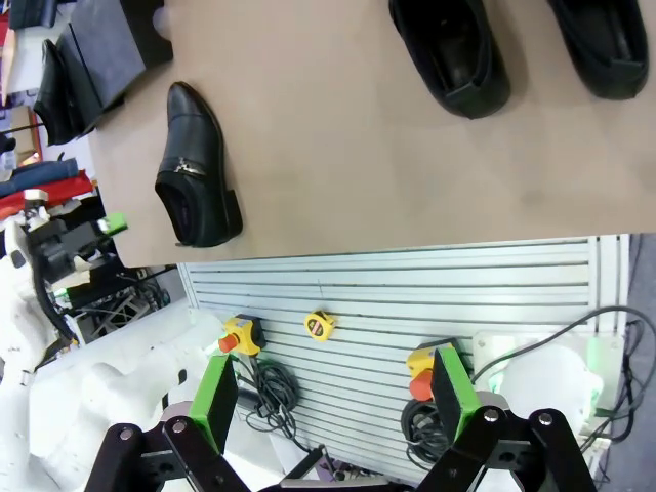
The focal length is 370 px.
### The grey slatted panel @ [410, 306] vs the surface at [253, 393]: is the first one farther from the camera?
no

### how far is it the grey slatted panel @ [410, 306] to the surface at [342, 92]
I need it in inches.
Best guess: 14.4 inches.

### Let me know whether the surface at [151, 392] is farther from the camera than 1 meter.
no

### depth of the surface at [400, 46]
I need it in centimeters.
The depth is 34.4 centimeters.

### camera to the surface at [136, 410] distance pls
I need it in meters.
Approximately 0.682 meters.

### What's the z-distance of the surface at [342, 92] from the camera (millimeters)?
It's roughly 403 millimeters from the lens.

